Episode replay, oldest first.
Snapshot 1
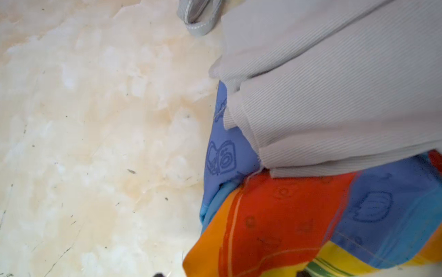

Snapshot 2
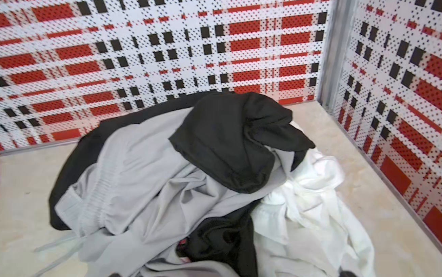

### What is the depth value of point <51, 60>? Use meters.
About 0.51 meters.

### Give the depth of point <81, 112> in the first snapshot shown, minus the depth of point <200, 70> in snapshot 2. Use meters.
-0.36 meters.

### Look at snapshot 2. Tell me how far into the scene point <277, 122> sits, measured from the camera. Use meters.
About 0.30 meters.

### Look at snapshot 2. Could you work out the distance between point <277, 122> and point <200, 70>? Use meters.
About 0.32 meters.

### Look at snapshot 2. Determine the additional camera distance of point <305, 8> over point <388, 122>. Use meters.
About 0.08 meters.

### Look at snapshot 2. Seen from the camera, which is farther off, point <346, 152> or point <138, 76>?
Point <138, 76>.

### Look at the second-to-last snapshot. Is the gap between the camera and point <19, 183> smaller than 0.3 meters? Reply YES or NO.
YES.

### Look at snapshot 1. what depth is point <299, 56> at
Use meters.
About 0.11 meters.

